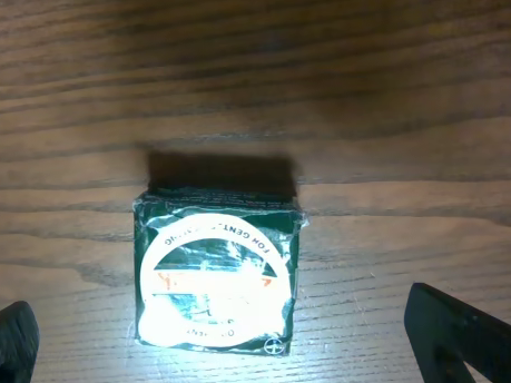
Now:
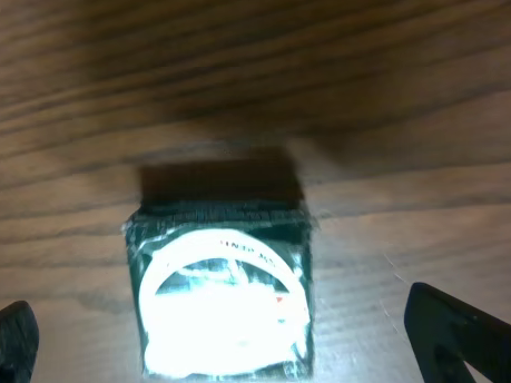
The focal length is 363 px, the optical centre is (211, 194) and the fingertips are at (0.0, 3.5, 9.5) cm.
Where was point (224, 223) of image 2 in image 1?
[225, 208]
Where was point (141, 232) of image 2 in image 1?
[150, 209]
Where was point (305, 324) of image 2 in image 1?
[287, 307]
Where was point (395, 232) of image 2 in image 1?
[373, 233]
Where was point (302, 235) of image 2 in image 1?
[293, 225]
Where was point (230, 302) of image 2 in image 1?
[222, 280]
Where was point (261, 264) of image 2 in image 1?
[253, 248]
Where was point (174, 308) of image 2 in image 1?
[171, 282]
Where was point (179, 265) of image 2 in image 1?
[181, 242]
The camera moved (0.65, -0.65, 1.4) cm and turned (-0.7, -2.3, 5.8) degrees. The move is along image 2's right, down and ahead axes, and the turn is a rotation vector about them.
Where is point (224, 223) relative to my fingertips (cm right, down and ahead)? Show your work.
Same point in image 1: (225, 208)
Lens distortion: small
Without the rotation = (225, 208) rotated by (0.7, 2.3, -5.8) degrees = (241, 201)
Disparity in y = 201 - 223 = -22 px
Pixels from centre = 201 - 194 = 7 px
Depth = (focal length * move down - pixels from centre * move ahead) / disparity = (363 * (-0.65) - 7 * 1.4) / (-22) = (-235.95 - 9.8) / (-22) = -245.75 / (-22) = 11.2 cm
Right of the camera = (x - centre x) * depth / focal length = (224 - 211) * 11.2 / 363 = 0.4 cm
Down from the camera = (y - centre y) * depth / focal length = (223 - 194) * 11.2 / 363 = 0.9 cm
From the fingertips = (right, down, depth) - fingertips = (0.4, 0.9, 11.2) - (0.0, 3.5, 9.5) = (0.4, -2.6, 1.7) cm
Between the fingers? no
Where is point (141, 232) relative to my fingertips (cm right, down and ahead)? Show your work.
Same point in image 1: (150, 209)
Lens distortion: small
Without the rotation = (150, 209) rotated by (0.7, 2.3, -5.8) degrees = (166, 210)
Disparity in x = 166 - 141 = 25 px
Pixels from centre = 166 - 211 = -45 px
Depth = (focal length * move right - pixels from centre * move ahead) / disparity = (363 * 0.65 - (-45) * 1.4) / 25 = (235.95 - (-63)) / 25 = 298.95 / 25 = 12.0 cm
Right of the camera = (x - centre x) * depth / focal length = (141 - 211) * 12.0 / 363 = -2.3 cm
Down from the camera = (y - centre y) * depth / focal length = (232 - 194) * 12.0 / 363 = 1.3 cm
From the fingertips = (right, down, depth) - fingertips = (-2.3, 1.3, 12.0) - (0.0, 3.5, 9.5) = (-2.3, -2.2, 2.5) cm
Between the fingers? no
